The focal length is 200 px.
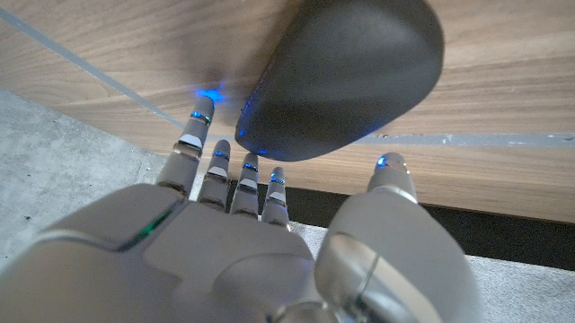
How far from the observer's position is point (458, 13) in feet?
0.25

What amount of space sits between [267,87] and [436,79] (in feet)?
0.23

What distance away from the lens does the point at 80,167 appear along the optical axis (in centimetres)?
34.3

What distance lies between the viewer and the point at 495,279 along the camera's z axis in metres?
0.26

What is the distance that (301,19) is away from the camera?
0.232 ft

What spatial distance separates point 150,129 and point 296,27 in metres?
0.29

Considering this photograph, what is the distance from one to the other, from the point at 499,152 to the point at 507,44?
0.366ft

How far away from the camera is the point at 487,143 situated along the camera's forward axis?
0.487ft

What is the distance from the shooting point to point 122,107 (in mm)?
235

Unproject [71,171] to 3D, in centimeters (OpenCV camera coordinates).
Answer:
(-35.7, 0.9, 33.4)

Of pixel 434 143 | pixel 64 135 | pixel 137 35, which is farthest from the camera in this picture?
pixel 64 135

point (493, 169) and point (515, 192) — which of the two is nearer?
point (493, 169)

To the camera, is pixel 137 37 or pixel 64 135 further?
pixel 64 135

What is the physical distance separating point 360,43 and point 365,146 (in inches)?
5.54

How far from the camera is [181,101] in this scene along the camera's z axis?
190mm

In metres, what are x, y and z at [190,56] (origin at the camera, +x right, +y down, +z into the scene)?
(-0.060, -0.066, 0.130)

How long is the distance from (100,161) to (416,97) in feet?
1.59

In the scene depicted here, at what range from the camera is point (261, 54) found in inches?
4.55

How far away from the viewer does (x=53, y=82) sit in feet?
0.70

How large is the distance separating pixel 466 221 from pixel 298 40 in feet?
1.34

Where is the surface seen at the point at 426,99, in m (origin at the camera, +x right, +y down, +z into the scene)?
(0.087, -0.038, 0.121)

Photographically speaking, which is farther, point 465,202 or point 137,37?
point 465,202

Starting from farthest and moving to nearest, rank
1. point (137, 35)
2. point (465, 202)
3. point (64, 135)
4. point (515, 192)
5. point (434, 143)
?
1. point (64, 135)
2. point (465, 202)
3. point (515, 192)
4. point (434, 143)
5. point (137, 35)
